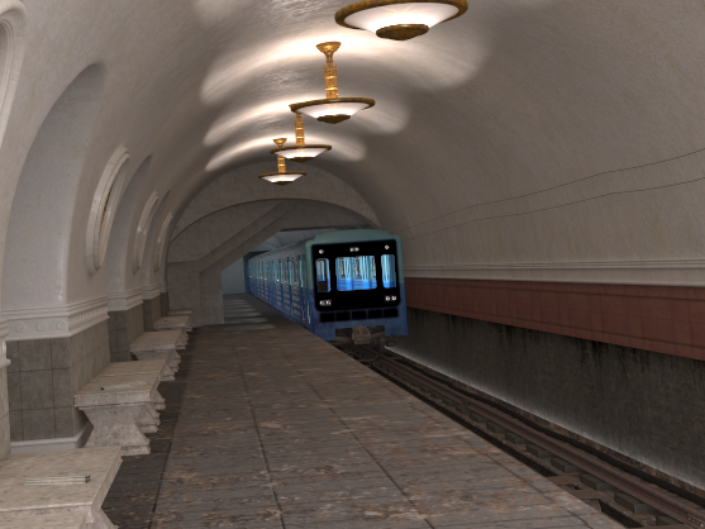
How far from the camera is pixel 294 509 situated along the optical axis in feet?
21.7

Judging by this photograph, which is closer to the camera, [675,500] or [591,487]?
[675,500]

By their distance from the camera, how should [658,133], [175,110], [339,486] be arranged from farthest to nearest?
1. [175,110]
2. [658,133]
3. [339,486]

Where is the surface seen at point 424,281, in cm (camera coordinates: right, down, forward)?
(150, 35, 2378)

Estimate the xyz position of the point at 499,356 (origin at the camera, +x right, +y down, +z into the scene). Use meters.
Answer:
(2.35, 1.46, 18.45)

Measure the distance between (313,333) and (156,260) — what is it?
15.0 ft

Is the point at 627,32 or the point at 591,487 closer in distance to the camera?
the point at 627,32

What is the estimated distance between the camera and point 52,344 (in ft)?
28.7

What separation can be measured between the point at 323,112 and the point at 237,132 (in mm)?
6799

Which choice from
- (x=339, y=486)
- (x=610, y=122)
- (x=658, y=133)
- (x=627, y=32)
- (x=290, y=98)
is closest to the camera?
(x=339, y=486)

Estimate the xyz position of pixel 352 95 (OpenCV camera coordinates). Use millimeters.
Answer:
(0, -2573, 17009)

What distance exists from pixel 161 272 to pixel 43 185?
1818 centimetres

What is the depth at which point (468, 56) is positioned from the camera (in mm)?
12648

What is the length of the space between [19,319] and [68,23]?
3503 mm

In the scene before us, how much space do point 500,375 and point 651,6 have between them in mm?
10333

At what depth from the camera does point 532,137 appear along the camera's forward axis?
1366 cm

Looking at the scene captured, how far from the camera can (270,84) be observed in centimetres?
1537

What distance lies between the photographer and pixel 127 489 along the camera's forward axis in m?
7.52

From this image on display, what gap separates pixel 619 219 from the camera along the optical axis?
40.1 feet

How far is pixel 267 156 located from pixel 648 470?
50.9 feet

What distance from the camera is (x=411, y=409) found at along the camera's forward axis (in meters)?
10.7

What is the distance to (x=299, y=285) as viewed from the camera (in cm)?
2753
